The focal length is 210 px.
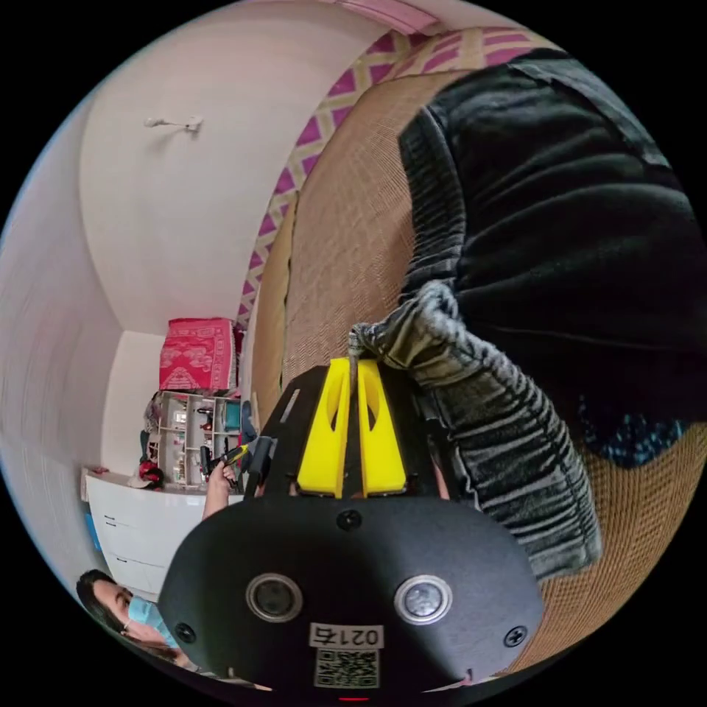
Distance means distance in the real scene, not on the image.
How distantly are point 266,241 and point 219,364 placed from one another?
2257 millimetres

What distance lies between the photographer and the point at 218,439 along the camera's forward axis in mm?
3269

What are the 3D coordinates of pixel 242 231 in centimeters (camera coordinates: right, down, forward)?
(-141.2, -159.9, 207.4)

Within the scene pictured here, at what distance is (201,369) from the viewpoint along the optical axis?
10.089 feet

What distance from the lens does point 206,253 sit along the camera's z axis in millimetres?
2201

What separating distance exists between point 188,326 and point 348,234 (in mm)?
4198

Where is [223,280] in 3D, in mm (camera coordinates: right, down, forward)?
(-2038, -1217, 2684)

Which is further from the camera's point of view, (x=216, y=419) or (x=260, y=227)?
(x=216, y=419)

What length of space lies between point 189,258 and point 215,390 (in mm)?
2202

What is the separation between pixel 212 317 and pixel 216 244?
1646 millimetres

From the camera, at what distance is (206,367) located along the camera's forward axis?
311.7 cm

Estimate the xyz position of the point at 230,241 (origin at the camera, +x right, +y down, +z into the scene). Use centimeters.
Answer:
(-163.4, -154.2, 214.8)

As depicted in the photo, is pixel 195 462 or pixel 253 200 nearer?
pixel 253 200

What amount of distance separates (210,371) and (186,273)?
169.1cm

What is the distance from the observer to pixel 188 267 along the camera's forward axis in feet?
7.537

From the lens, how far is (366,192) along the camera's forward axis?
41.4 centimetres

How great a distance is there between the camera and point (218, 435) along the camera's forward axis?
3.284 m

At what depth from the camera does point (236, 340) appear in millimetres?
3584

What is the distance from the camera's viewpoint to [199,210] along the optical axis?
1.653 m

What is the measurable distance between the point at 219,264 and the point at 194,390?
7.410ft
